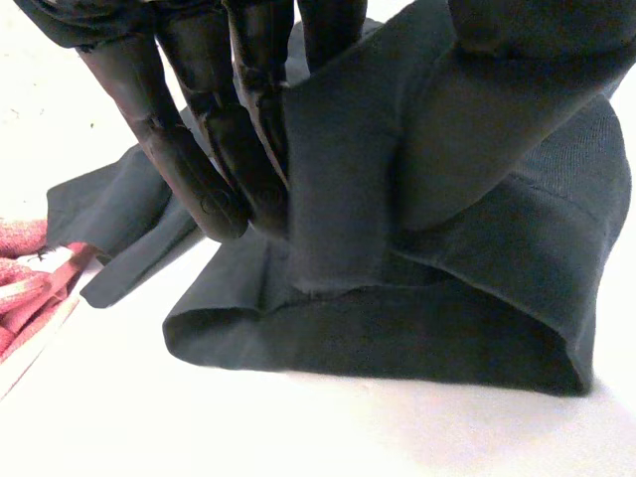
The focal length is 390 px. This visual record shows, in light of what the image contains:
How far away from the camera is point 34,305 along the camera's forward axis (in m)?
0.324

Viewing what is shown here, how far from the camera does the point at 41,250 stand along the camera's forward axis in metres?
0.380

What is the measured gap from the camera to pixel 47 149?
23.59 inches

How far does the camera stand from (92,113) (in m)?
0.606

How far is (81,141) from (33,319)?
388mm

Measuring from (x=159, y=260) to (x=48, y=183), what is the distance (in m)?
0.409

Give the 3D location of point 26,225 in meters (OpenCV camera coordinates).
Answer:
(-0.285, -0.016, 0.377)

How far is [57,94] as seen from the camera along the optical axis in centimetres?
57.8

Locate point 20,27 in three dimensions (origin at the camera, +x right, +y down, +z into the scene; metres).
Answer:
(-0.411, -0.296, 0.534)

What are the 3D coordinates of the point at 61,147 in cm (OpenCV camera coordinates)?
(-40.4, -14.8, 60.6)

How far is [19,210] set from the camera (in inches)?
24.02

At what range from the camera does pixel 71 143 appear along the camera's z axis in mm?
609

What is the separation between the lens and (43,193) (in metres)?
0.617

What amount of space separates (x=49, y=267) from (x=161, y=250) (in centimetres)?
11.2

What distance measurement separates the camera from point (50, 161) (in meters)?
0.606

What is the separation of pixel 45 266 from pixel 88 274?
0.037 metres
